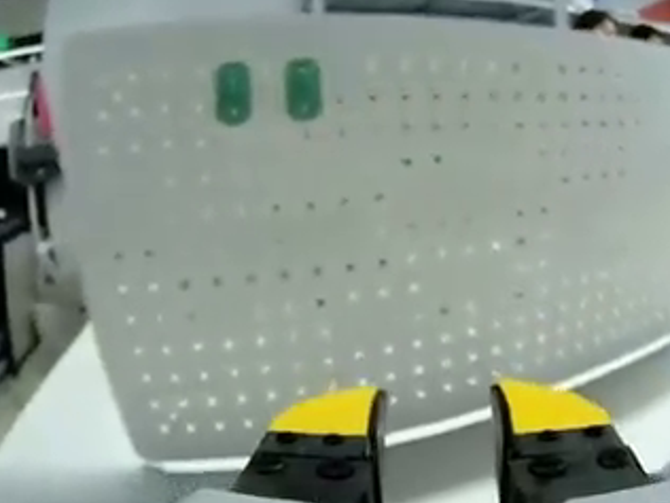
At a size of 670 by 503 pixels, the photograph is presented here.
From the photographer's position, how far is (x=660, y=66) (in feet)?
1.180

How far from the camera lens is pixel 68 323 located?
6.176ft

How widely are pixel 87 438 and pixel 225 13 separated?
8.647 feet

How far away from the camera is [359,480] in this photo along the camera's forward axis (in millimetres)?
73

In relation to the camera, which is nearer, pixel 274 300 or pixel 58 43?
pixel 274 300

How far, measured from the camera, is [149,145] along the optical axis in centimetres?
30.5

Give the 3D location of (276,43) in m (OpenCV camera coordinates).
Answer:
(-0.047, -0.147, 0.302)

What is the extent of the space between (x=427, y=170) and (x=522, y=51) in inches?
5.37

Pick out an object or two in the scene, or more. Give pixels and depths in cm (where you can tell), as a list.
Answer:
- pegboard (403, 230): 35.2 cm
- table (85, 442)

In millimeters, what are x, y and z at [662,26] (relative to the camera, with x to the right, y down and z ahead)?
(2455, -1666, 2436)

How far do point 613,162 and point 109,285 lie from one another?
0.466m

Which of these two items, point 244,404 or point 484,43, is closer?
point 484,43

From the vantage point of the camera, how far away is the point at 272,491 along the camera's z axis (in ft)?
0.233

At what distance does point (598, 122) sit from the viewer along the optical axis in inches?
14.20

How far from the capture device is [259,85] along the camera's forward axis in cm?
30.7

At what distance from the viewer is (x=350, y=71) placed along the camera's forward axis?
0.315 metres

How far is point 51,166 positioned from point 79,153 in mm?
2402

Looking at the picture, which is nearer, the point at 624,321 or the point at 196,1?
the point at 624,321
